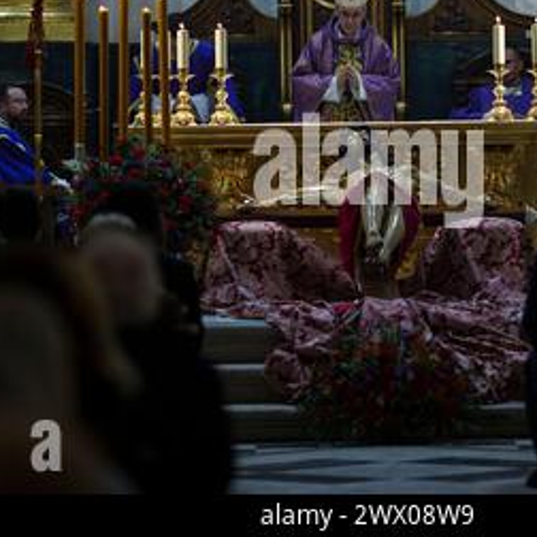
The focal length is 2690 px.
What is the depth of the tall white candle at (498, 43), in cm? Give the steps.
Edges: (498, 16), (498, 65)
Physical size: about 31.3 cm
Apparent size = 65 - 16 = 49 px
Distance from the camera = focal length * physical size / apparent size = 2690 * 31.3 / 49 = 1718.3 cm
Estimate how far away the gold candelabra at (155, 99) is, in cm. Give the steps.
Edges: (153, 74), (153, 126)
Physical size: about 33.8 cm
Apparent size = 126 - 74 = 52 px
Distance from the camera = focal length * physical size / apparent size = 2690 * 33.8 / 52 = 1748.5 cm
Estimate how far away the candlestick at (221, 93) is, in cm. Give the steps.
Edges: (224, 68), (221, 125)
Physical size: about 38.0 cm
Apparent size = sqrt((224 - 221)^2 + (125 - 68)^2) = 57 px
Distance from the camera = focal length * physical size / apparent size = 2690 * 38.0 / 57 = 1793.3 cm
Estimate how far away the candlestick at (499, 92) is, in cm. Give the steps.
Edges: (498, 62), (498, 121)
Physical size: about 38.9 cm
Apparent size = 121 - 62 = 59 px
Distance from the camera = focal length * physical size / apparent size = 2690 * 38.9 / 59 = 1773.6 cm
